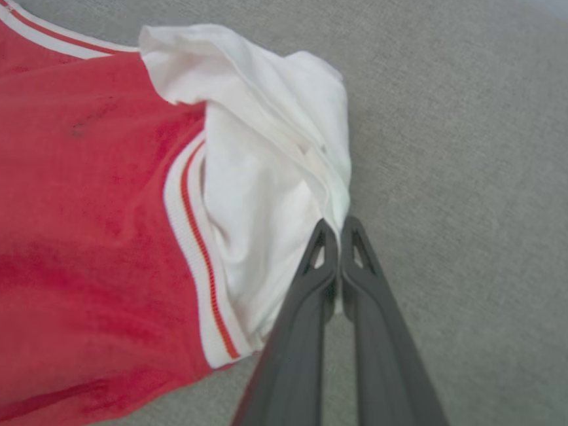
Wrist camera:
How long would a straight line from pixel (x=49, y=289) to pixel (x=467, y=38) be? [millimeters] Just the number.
302
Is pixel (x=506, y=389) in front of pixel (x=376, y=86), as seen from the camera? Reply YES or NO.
YES
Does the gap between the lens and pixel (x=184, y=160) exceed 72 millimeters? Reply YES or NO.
YES
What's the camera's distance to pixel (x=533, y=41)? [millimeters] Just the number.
208
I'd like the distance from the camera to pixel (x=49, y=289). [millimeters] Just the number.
180
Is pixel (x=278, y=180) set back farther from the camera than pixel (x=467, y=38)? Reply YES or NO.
NO
